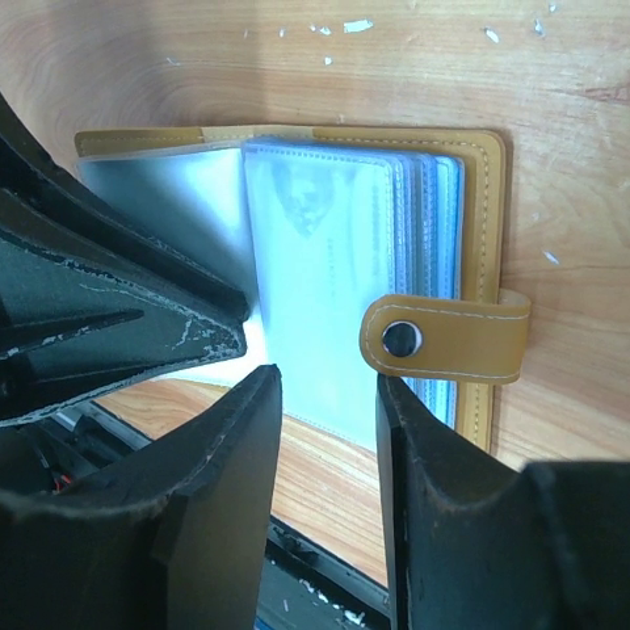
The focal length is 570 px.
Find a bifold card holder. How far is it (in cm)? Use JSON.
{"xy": [360, 256], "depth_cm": 15.7}
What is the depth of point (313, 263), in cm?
16.9
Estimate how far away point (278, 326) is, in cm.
19.0
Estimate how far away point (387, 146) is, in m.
0.156
